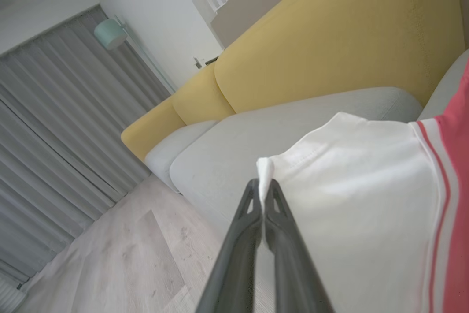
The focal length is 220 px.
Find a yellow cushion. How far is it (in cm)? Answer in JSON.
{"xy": [323, 47], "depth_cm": 68.5}
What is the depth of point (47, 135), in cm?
242.5
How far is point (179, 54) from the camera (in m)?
2.04
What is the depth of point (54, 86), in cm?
240.8
